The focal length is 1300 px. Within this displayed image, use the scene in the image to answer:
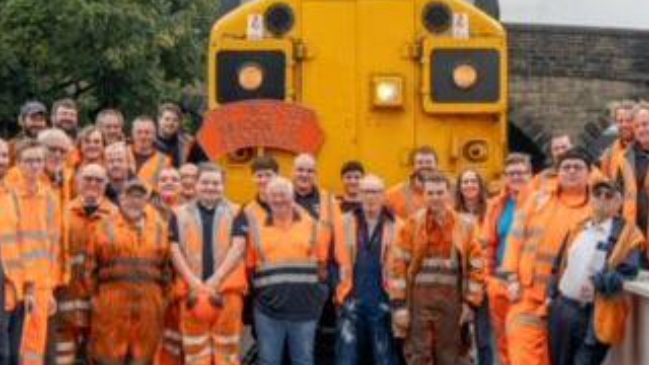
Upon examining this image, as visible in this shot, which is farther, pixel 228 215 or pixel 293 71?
pixel 293 71

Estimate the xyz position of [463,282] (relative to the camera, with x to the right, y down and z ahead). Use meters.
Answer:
(0.95, 0.69, 8.81)

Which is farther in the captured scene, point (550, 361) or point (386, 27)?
point (386, 27)

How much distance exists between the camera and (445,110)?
1106cm

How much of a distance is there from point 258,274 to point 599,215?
243 cm

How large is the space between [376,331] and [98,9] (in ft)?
40.7

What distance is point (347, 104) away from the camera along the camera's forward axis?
1126 centimetres

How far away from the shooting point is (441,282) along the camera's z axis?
860 cm

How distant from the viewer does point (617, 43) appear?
2885 cm

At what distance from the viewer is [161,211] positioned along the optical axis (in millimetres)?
9070

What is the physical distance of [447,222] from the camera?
8620 mm

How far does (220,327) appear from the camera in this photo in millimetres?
8822

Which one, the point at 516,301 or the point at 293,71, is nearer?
the point at 516,301

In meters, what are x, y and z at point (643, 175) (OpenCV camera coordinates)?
(2.08, -0.05, 8.39)

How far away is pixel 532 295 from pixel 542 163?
23.2 meters

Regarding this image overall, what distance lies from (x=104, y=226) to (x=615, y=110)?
3.61 meters

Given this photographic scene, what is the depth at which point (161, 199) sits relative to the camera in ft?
30.6

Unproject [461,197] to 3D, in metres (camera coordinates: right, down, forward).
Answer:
(1.10, 0.12, 10.40)

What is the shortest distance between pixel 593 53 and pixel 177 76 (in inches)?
387

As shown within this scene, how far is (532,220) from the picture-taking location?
26.6 ft

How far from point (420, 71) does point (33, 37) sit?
1090cm
